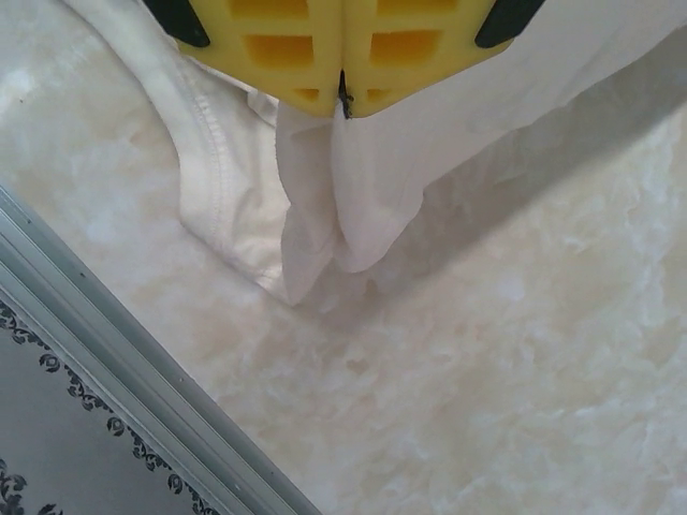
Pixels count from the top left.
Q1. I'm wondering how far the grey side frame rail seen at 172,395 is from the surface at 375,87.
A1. around 23.7 cm

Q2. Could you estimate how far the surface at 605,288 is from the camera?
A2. around 27.5 cm

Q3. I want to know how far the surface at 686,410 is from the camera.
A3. around 30.0 cm

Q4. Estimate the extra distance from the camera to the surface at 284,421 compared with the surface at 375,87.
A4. around 18.2 cm

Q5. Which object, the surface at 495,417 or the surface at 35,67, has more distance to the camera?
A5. the surface at 495,417

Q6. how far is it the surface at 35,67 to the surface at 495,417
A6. around 33.5 cm

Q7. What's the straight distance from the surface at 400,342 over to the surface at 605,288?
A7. around 14.1 cm

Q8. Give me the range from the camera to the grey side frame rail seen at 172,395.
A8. around 25.3 cm

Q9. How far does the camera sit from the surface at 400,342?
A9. around 26.2 cm

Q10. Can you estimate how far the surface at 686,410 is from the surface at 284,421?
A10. around 28.5 cm

